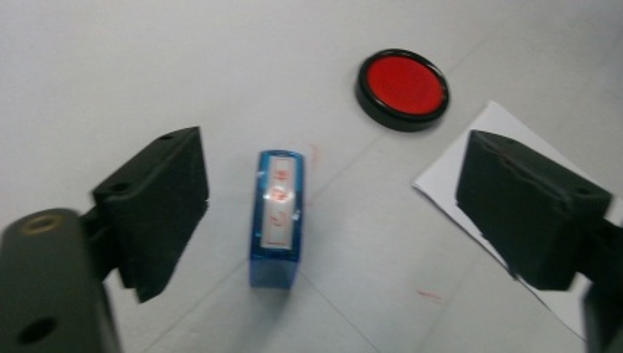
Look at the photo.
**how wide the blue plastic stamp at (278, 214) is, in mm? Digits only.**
19

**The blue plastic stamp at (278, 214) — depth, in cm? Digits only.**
12.3

